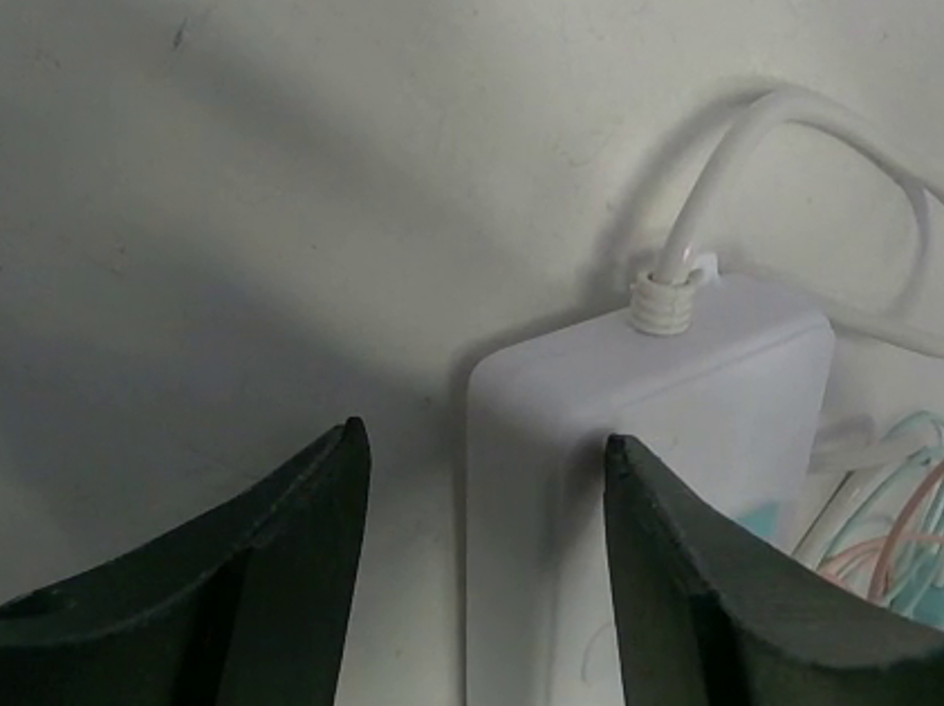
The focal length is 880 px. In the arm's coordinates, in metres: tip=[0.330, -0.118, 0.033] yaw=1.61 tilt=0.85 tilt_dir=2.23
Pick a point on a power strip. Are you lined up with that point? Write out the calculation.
Power strip: at (718, 395)
Where the gripper would land if it went straight down: (409, 402)
Offset right in the image ≈ 0.044 m
Offset up in the image ≈ 0.001 m
Image right, in the arm's axes = (cos(yaw), sin(yaw)) = (cos(1.61), sin(1.61)) = (-0.039, 0.999)
Image up, in the arm's axes = (-sin(yaw), cos(yaw)) = (-0.999, -0.039)
Move = offset right × image right + offset up × image up = 0.044 × (-0.039, 0.999) + 0.001 × (-0.999, -0.039) = (-0.003, 0.044) m
Target = tip + move = (0.330, -0.118) + (-0.003, 0.044) = (0.327, -0.074) m
Distance to move = √((-0.003)² + 0.044²) = 0.044 m
Lined up (within 0.02 m)? 0.044 ≥ 0.02, so no
